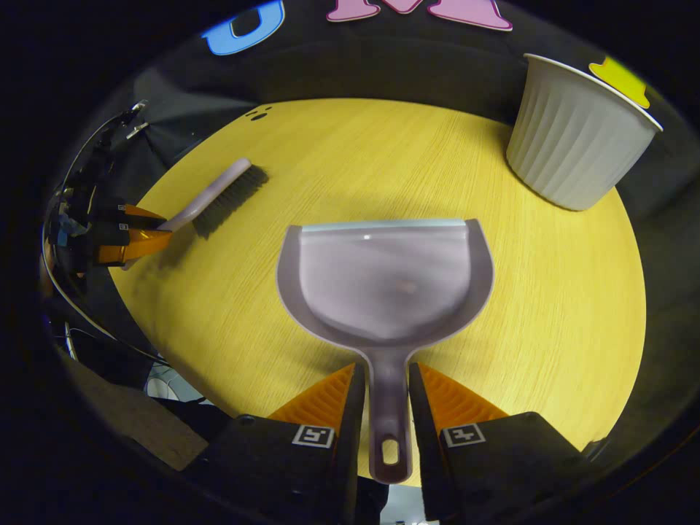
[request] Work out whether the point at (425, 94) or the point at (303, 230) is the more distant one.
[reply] The point at (425, 94)
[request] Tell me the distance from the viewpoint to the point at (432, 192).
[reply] 9.9 inches
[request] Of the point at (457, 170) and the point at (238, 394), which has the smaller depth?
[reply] The point at (238, 394)
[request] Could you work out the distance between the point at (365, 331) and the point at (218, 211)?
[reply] 10.7 inches
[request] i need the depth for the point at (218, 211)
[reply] 11.3 inches
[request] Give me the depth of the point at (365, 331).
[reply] 7.1 inches
